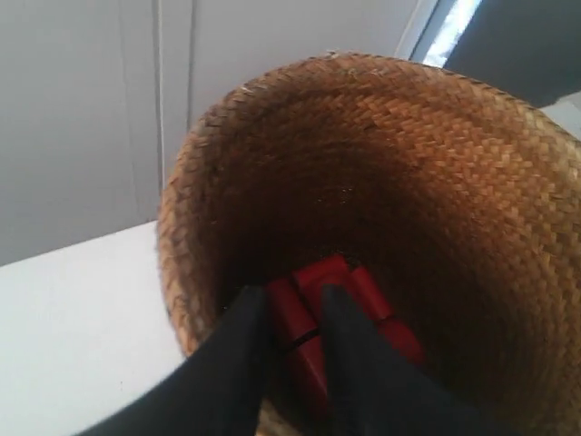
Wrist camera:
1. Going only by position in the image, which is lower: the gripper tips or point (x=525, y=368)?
Point (x=525, y=368) is lower in the image.
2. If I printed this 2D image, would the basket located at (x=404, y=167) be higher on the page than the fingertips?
Yes.
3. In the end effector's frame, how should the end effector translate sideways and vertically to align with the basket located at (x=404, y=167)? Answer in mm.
Go 90 millimetres to the right and 30 millimetres down.
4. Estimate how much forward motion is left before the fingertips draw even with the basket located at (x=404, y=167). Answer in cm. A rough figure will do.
24 centimetres more.
